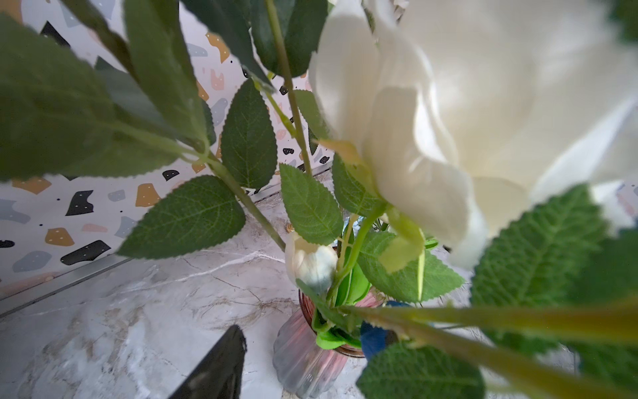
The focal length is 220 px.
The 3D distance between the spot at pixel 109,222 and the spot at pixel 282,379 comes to 0.357 m.
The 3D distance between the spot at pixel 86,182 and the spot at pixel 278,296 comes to 0.326 m.
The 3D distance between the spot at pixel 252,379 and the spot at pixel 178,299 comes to 0.167 m.
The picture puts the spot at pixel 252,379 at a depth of 0.321 m.
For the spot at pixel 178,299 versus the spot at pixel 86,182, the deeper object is the spot at pixel 178,299.
